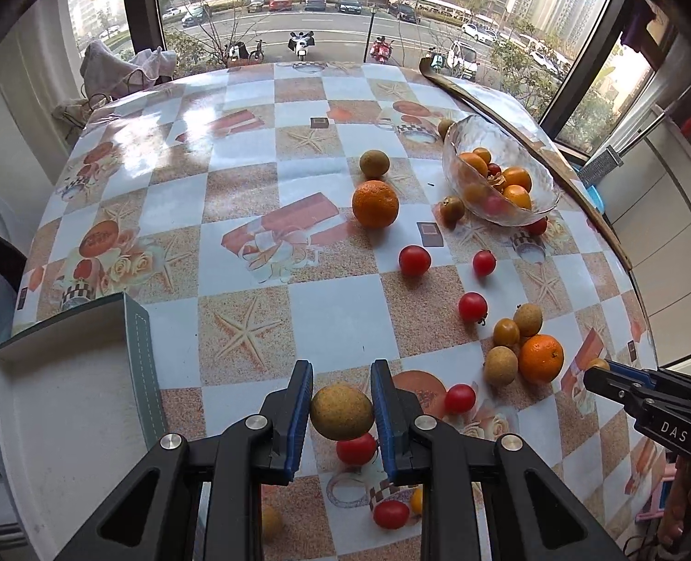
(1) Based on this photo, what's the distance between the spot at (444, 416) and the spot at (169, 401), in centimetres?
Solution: 18.3 centimetres
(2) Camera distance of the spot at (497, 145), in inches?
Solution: 10.3 inches
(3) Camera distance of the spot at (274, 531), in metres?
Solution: 0.109 metres
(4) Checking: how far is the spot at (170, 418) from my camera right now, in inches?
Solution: 5.6 inches
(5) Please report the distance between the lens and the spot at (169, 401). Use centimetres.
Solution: 14.8 centimetres
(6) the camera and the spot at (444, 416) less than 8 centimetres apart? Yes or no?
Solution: no
